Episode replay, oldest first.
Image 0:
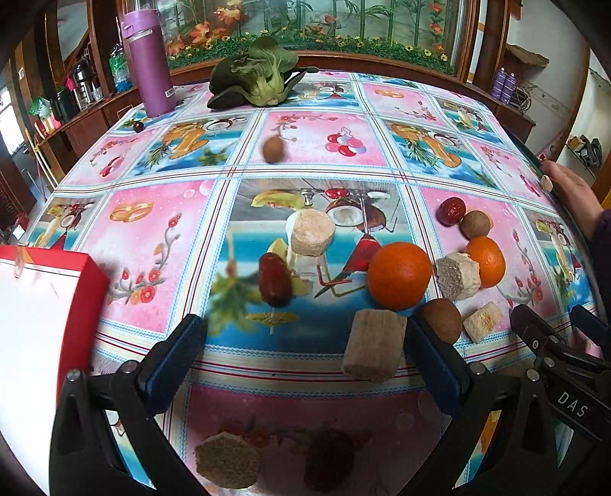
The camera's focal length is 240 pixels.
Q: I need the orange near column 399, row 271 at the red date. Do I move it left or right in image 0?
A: left
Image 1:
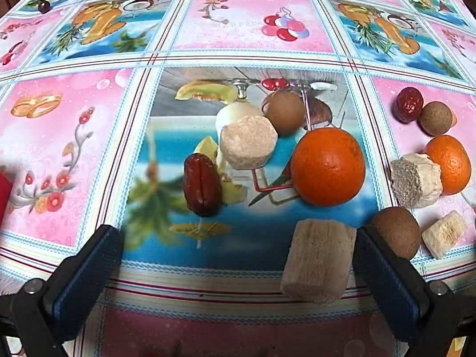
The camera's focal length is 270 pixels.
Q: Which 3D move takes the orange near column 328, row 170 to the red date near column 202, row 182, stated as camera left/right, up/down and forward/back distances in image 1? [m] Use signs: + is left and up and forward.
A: 0.050, -0.006, 0.012
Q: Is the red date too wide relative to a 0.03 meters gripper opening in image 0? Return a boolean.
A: False
